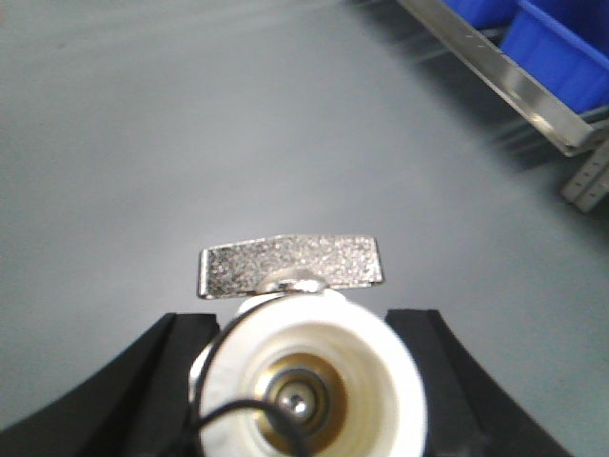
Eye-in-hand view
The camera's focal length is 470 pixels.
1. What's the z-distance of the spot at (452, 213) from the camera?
The distance between the lens and the spot at (452, 213) is 147 cm.
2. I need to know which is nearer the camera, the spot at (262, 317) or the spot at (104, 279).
In the depth comparison of the spot at (262, 317) and the spot at (104, 279), the closer one is the spot at (262, 317).
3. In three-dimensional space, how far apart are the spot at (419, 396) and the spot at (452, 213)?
The actual distance between the spot at (419, 396) and the spot at (452, 213) is close to 147 cm.
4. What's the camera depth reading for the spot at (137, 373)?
The photo places the spot at (137, 373) at a depth of 8 cm.
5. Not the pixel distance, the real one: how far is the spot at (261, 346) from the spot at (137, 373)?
The straight-line distance between the spot at (261, 346) and the spot at (137, 373) is 2 cm.
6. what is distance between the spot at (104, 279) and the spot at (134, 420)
Going straight from the spot at (104, 279) to the spot at (134, 420) covers 127 cm.
